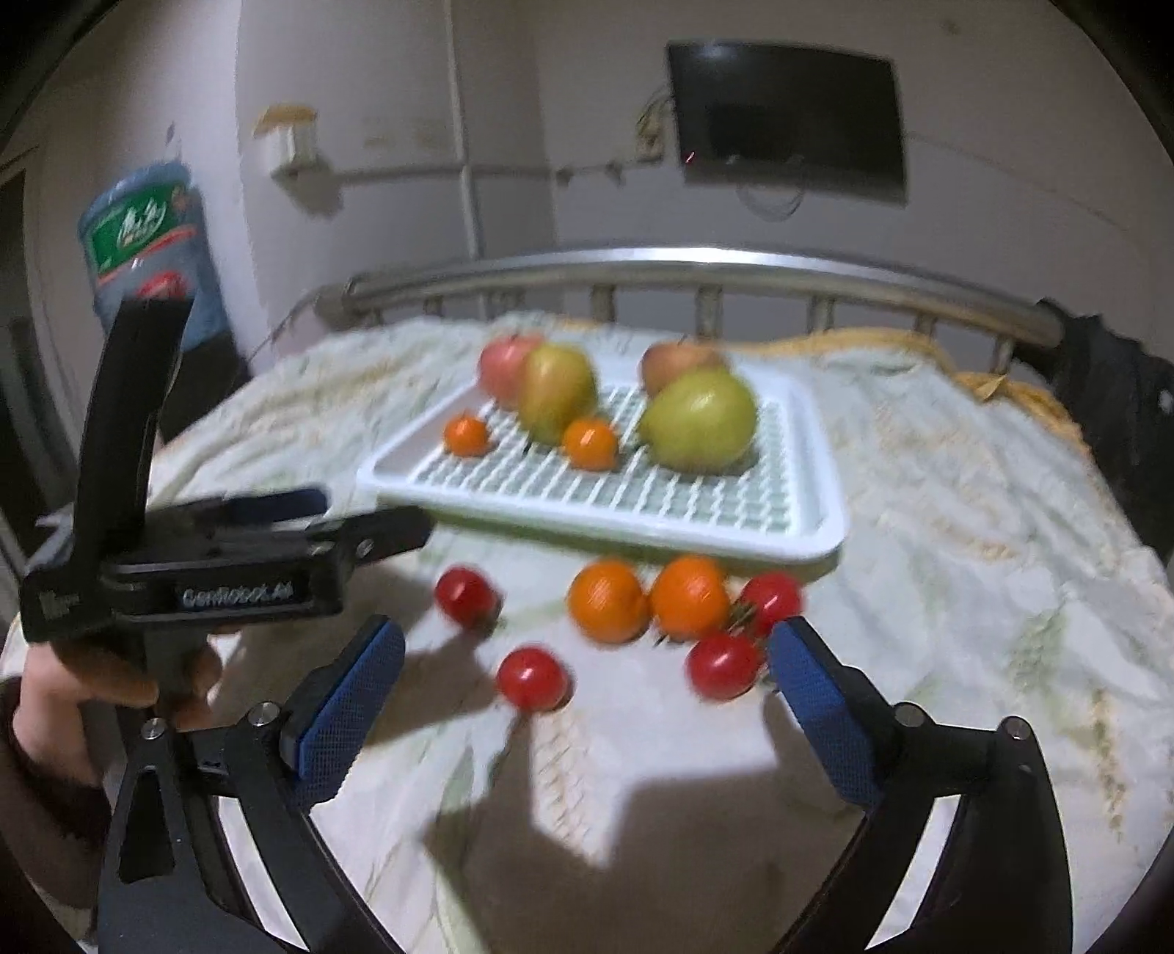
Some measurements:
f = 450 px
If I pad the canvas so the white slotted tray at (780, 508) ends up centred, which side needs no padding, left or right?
left
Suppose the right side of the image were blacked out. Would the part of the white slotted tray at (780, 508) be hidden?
yes
